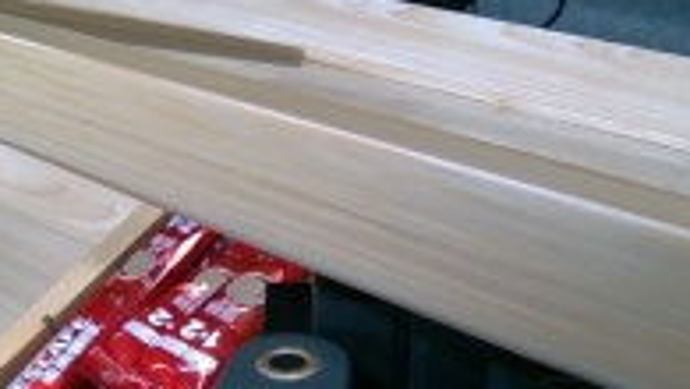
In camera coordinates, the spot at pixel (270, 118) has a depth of 2.9 inches.
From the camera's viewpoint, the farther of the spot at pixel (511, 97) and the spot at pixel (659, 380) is the spot at pixel (511, 97).
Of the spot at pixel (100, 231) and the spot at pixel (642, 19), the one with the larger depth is the spot at pixel (642, 19).
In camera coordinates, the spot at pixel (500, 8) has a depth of 66.9 inches.
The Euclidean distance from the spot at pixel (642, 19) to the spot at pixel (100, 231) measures 57.4 inches.
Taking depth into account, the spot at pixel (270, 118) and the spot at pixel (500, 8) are 67.3 inches apart.
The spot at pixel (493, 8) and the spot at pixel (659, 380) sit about 67.8 inches from each other.
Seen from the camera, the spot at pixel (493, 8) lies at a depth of 67.1 inches.
